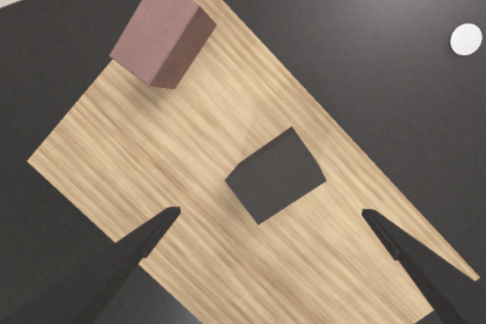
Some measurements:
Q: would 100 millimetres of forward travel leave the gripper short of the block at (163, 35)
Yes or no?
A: no
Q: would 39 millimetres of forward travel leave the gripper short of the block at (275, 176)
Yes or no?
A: no
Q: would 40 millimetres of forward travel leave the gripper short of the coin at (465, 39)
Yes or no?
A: yes
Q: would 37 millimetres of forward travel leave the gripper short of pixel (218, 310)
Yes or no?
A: yes
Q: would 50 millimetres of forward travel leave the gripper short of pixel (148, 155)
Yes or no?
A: yes
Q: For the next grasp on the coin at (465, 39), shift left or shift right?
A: right
